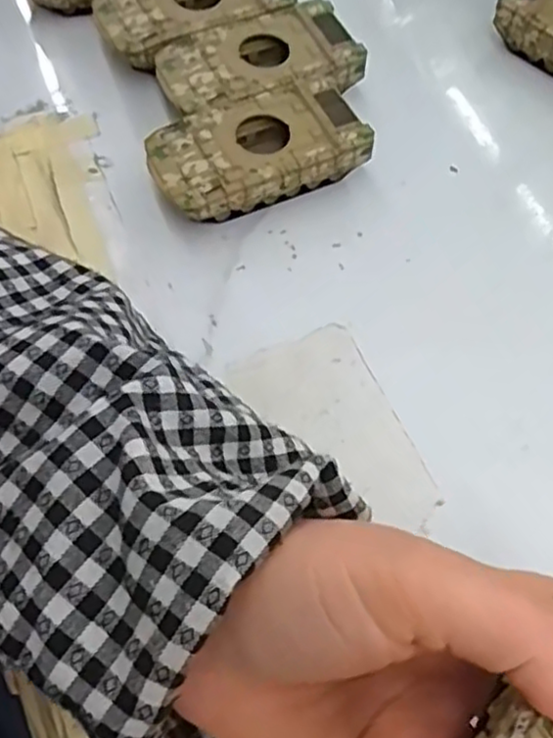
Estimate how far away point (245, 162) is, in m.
0.30
